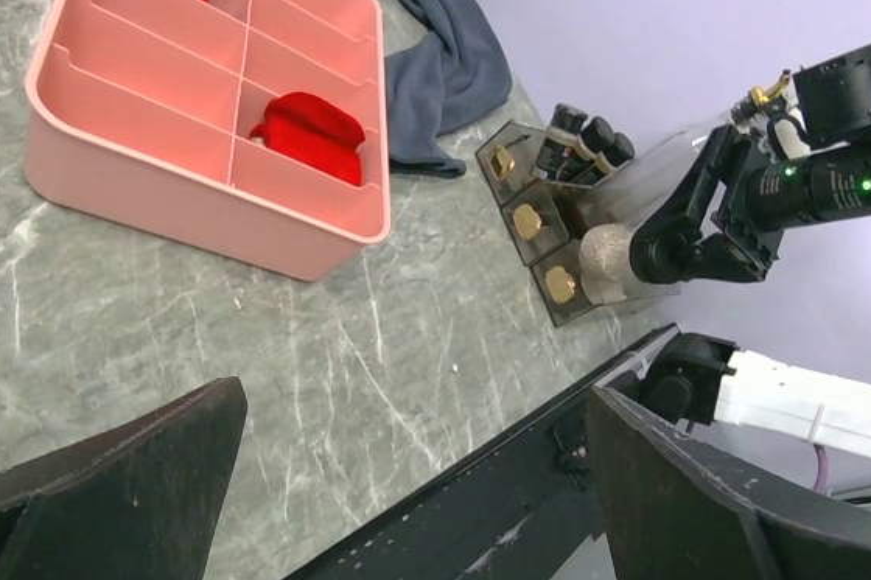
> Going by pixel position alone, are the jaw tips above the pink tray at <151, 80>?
No.
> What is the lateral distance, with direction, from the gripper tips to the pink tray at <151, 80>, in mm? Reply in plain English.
The off-center distance of the pink tray at <151, 80> from the gripper centerline is 207 mm to the left.
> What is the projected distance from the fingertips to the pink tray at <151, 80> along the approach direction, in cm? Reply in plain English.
Looking down the gripper's axis, the fingertips are behind the pink tray at <151, 80> by 33.3 cm.
